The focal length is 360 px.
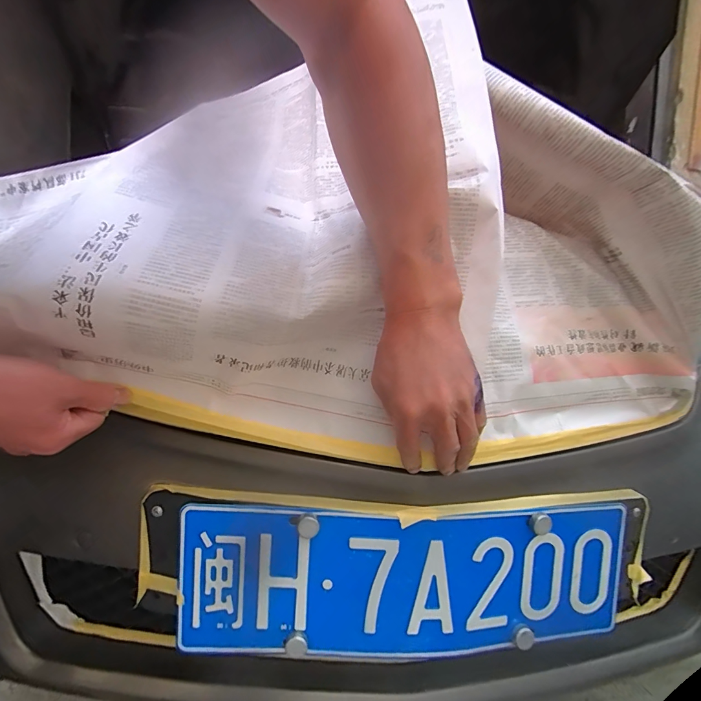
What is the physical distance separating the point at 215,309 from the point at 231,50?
94.4 centimetres

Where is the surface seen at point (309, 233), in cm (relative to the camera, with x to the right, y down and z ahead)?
(-4.2, -11.9, 36.8)

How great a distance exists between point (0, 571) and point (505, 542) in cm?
50.2

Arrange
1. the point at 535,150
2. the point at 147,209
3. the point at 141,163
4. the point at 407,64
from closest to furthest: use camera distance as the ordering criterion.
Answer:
the point at 407,64
the point at 147,209
the point at 141,163
the point at 535,150

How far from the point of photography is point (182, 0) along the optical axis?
2.767 feet

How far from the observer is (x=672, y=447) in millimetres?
442

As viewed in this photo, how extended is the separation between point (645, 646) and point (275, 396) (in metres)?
0.524

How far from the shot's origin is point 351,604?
33.0 cm

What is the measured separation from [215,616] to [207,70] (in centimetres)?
116.6

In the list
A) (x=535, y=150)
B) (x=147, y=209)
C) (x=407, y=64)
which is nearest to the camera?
(x=407, y=64)

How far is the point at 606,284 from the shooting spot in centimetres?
41.9

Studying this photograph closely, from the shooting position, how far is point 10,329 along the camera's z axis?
0.889ft

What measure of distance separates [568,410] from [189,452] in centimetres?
39.1

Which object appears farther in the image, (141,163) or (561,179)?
(561,179)

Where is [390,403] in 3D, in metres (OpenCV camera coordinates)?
(0.032, 0.043, 0.288)

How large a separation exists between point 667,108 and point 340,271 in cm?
191.7

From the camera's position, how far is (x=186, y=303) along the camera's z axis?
0.910 feet

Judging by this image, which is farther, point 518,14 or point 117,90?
point 117,90

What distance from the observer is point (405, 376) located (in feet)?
0.898

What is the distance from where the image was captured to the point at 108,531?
34.3 centimetres

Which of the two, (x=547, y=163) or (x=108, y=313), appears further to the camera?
(x=547, y=163)

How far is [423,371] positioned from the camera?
10.71 inches

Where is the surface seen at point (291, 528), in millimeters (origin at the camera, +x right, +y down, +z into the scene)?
(-53, 160, 324)
